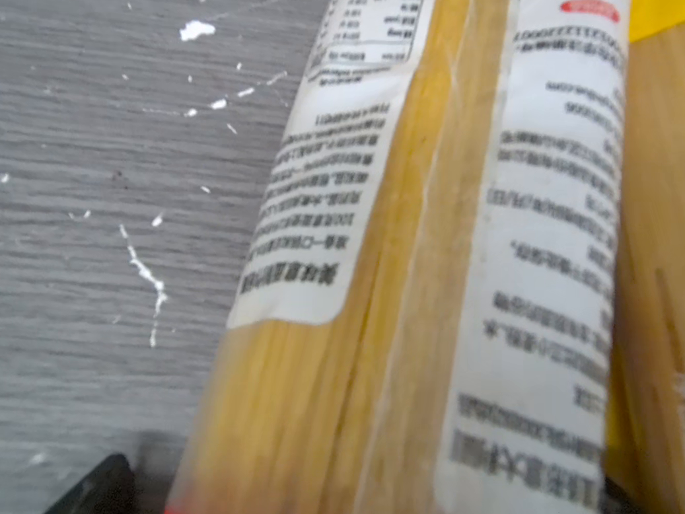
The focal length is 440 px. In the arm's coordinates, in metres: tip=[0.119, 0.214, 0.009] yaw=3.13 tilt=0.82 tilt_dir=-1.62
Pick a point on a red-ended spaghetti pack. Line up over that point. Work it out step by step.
Red-ended spaghetti pack: at (393, 233)
Spot straight below the gripper: (341, 467)
Error right in the image ≈ 0.008 m
Error up in the image ≈ 0.038 m
Image right, in the arm's axes = (cos(yaw), sin(yaw)) = (cos(3.13), sin(3.13)) = (-1.000, 0.012)
Image up, in the arm's axes = (-sin(yaw), cos(yaw)) = (-0.012, -1.000)
Move = error right · image right + error up · image up = 0.008 · (-1.000, 0.012) + 0.038 · (-0.012, -1.000) = (-0.008, -0.038) m
Target = tip + move = (0.119, 0.214) + (-0.008, -0.038) = (0.111, 0.176) m
Length of the move = √((-0.008)² + (-0.038)²) = 0.039 m
Lined up before moving (within 0.02 m)? 0.039 ≥ 0.02, so no
